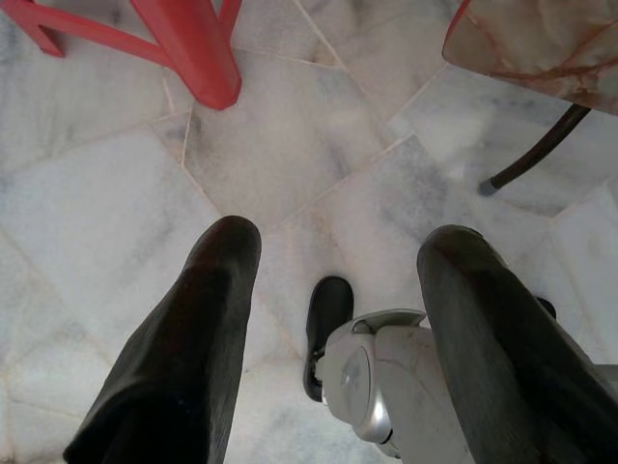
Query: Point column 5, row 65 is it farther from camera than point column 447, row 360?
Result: yep
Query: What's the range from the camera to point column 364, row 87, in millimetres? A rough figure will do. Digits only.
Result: 659
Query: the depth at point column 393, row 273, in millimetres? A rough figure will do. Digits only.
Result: 652
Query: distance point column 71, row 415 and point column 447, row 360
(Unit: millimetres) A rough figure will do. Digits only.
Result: 751
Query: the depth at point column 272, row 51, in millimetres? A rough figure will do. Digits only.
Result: 658
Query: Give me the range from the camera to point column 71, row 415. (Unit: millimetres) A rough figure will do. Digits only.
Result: 641
